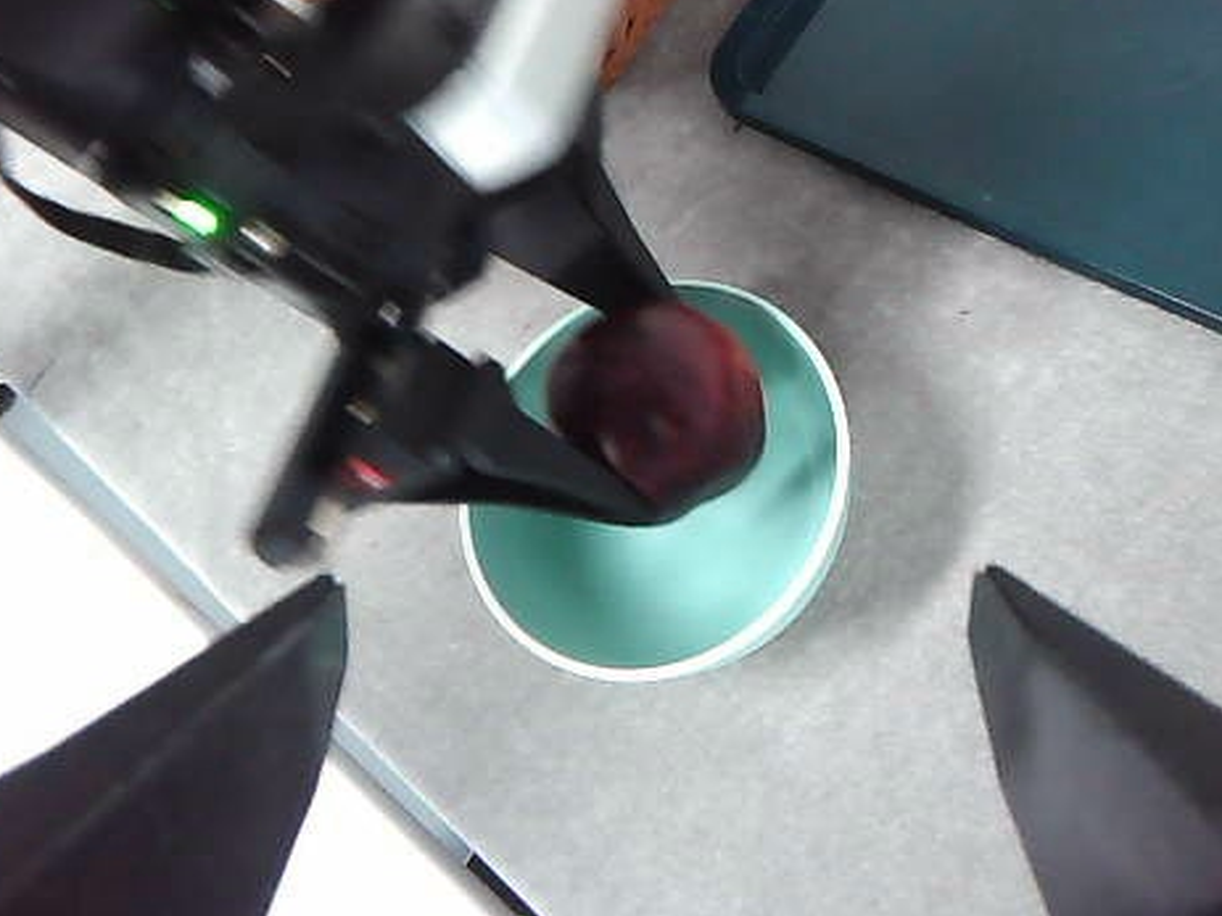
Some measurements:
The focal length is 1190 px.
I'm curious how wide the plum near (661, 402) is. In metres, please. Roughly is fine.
roughly 0.05 metres
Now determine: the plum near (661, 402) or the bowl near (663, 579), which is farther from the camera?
the bowl
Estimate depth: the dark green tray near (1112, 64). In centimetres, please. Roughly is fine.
roughly 40 centimetres
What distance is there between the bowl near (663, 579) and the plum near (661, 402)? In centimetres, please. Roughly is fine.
roughly 12 centimetres
